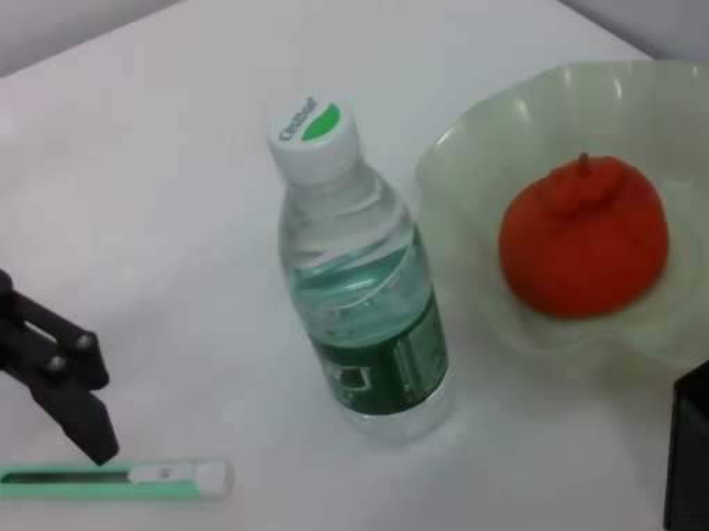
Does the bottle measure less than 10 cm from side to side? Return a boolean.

true

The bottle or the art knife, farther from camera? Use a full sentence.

Seen from the camera, of the bottle and the art knife the further one is the art knife.

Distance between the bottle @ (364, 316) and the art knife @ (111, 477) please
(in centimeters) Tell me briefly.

The bottle and the art knife are 16.2 cm apart.

